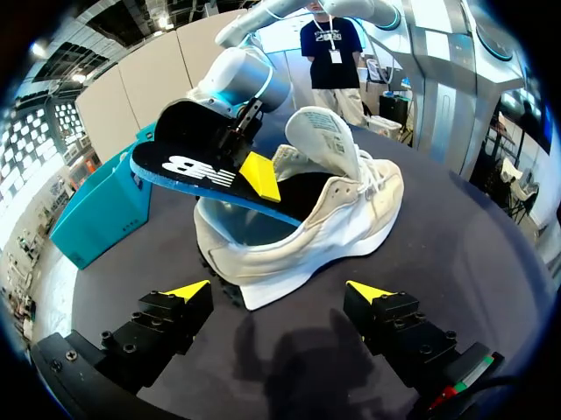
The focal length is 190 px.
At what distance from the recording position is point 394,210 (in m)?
0.196

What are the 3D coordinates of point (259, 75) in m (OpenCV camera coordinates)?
(-0.029, -0.211, 0.224)

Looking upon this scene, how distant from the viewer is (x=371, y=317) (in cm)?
6.9

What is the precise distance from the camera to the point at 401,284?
0.168 meters

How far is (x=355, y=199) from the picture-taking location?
0.162 metres

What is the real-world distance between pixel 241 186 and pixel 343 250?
0.127 m

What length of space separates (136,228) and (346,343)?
1.460ft

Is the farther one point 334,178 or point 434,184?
point 434,184

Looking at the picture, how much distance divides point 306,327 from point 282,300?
41 millimetres

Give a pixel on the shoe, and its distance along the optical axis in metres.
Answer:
(334,219), 0.156 metres

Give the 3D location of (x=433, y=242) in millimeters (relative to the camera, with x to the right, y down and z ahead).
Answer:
(216, 40, 191)

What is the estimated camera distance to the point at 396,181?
0.203m

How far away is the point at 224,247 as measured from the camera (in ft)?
0.463

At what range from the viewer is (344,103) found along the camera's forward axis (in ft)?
4.029

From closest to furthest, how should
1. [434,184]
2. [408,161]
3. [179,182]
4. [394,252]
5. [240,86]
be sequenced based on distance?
[179,182] < [394,252] < [240,86] < [434,184] < [408,161]

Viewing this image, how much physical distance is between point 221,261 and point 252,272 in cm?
2.9

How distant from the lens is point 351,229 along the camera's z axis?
0.176 metres

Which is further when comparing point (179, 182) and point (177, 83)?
point (177, 83)
